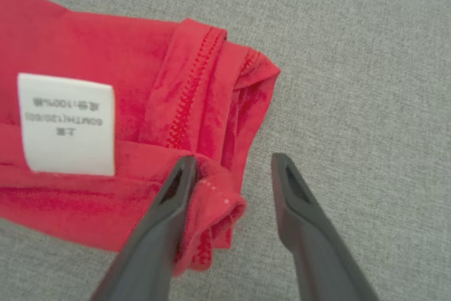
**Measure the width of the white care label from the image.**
2.7 cm

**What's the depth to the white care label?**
9.2 cm

